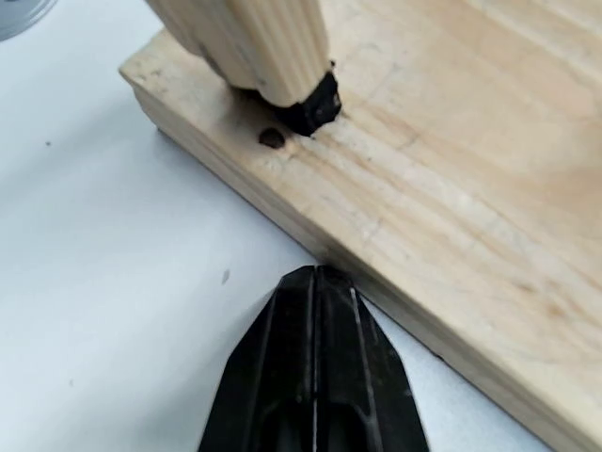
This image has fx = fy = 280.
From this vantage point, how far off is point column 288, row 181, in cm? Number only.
7.9

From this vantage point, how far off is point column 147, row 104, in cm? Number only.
9.8

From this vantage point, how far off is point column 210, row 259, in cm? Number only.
10.0

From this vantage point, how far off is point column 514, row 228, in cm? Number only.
7.5

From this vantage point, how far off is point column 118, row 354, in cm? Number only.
9.1

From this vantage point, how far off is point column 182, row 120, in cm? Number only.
8.7

